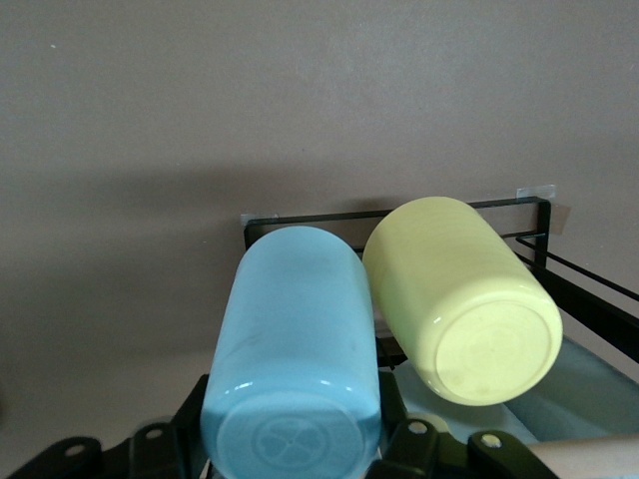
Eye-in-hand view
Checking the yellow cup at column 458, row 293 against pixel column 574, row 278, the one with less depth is the yellow cup at column 458, row 293.
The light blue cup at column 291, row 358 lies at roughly 12 cm from the camera.
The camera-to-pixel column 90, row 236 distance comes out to 28 cm.
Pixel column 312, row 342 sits 12 cm from the camera.
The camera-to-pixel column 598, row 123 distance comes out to 29 cm.
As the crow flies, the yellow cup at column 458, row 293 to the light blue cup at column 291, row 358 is 6 cm.
